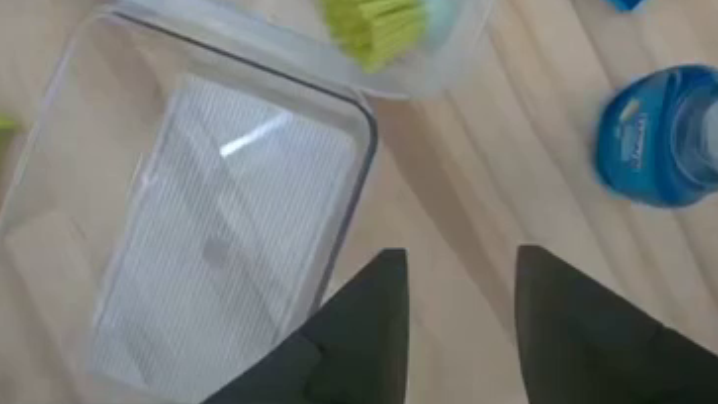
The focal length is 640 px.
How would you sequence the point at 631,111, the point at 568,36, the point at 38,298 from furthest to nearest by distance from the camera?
the point at 38,298 → the point at 568,36 → the point at 631,111

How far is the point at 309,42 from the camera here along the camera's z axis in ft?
0.836

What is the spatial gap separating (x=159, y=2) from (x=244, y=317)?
0.218m

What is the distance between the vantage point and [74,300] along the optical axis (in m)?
0.424

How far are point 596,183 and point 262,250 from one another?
0.698 ft

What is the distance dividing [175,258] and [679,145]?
0.300m

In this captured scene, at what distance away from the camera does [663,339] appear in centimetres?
7.0

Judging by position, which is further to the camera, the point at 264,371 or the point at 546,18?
the point at 546,18

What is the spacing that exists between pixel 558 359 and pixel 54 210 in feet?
1.323

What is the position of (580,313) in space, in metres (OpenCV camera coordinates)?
(0.027, 0.014, 0.078)

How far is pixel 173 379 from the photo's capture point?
0.422 m

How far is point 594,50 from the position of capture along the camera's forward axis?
0.385 metres

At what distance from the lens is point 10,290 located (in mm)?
427

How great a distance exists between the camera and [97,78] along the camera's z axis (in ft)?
1.357

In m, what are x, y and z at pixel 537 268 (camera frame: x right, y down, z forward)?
(0.027, 0.010, 0.095)

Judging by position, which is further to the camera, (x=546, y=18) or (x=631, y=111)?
(x=546, y=18)

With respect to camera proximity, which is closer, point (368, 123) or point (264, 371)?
point (264, 371)

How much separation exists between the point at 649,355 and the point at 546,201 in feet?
1.110

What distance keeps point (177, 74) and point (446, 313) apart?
8.90 inches

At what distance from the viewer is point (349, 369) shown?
6.6 centimetres

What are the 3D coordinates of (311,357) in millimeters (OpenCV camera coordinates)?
(-5, 16, 69)

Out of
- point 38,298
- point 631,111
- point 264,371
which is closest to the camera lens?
point 264,371

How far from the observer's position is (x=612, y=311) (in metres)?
0.079
